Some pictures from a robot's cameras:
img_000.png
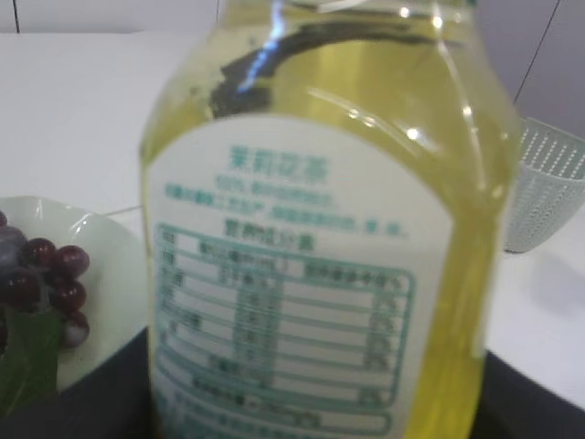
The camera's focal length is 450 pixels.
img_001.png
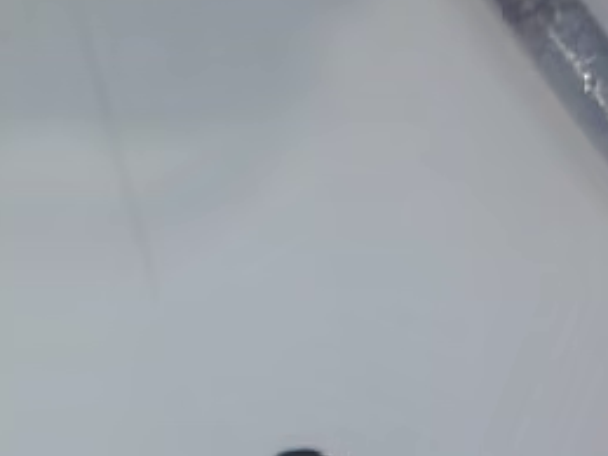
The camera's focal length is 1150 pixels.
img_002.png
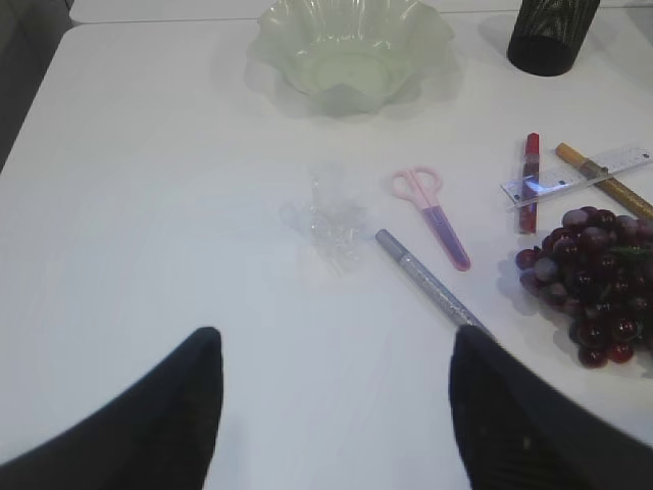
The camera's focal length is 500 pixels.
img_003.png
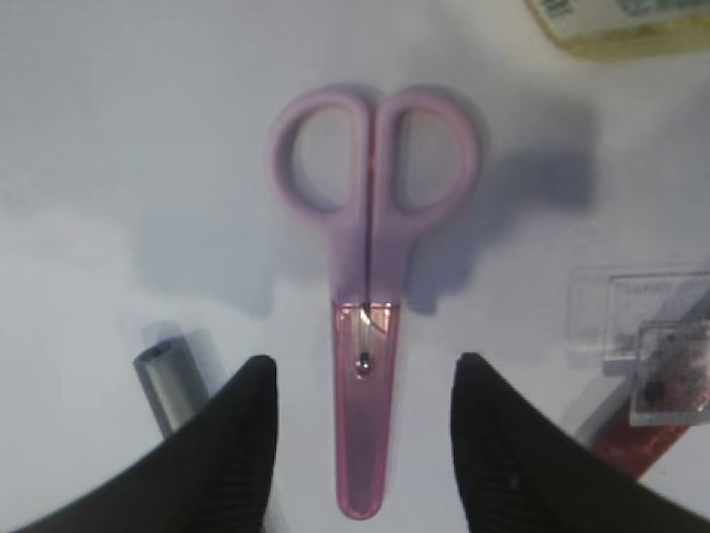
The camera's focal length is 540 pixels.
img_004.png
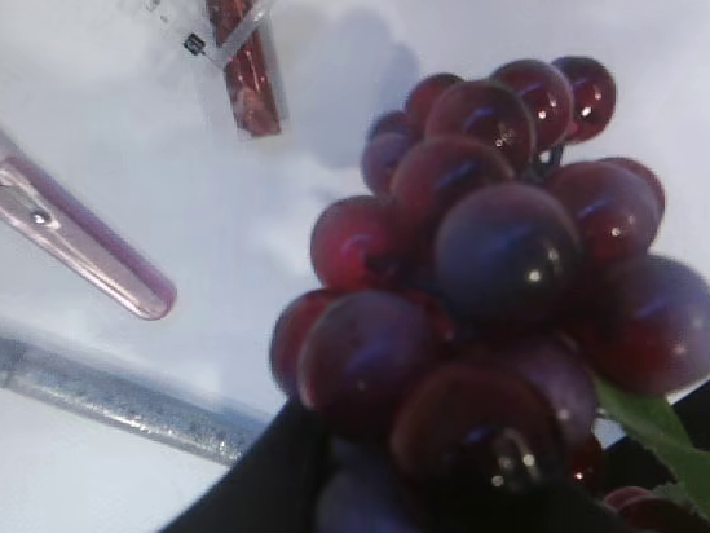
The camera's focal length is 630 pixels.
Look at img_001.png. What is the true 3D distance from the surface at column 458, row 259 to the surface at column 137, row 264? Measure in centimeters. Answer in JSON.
{"answer_cm": 6.6}
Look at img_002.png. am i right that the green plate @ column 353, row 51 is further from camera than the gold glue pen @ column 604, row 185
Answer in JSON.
{"answer": true}
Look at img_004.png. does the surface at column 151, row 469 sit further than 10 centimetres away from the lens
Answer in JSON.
{"answer": true}
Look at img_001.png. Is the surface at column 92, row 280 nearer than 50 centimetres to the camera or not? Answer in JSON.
{"answer": true}
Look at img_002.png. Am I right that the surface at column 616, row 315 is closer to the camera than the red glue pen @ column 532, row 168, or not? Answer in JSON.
{"answer": true}
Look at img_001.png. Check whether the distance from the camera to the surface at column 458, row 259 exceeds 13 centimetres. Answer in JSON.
{"answer": true}
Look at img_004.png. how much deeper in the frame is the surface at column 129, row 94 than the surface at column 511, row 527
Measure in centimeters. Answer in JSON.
{"answer_cm": 13.7}
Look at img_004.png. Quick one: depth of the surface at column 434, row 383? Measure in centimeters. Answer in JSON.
{"answer_cm": 8.2}
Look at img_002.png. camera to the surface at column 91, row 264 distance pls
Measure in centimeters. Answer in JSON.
{"answer_cm": 42.7}
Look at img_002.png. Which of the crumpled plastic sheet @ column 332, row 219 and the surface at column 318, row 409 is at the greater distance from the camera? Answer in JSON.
{"answer": "crumpled plastic sheet @ column 332, row 219"}
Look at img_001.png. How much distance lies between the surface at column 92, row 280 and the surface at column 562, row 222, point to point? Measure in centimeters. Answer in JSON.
{"answer_cm": 9.8}
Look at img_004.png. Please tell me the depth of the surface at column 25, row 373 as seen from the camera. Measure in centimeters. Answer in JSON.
{"answer_cm": 21.8}
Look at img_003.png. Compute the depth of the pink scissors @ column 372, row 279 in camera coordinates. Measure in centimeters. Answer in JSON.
{"answer_cm": 14.4}
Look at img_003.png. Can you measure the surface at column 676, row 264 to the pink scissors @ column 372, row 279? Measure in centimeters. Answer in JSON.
{"answer_cm": 8.0}
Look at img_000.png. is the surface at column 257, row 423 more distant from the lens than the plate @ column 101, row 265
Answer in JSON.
{"answer": false}
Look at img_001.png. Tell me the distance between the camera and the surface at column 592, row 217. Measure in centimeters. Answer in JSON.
{"answer_cm": 23.9}
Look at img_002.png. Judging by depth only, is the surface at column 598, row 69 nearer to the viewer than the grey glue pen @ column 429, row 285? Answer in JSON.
{"answer": false}
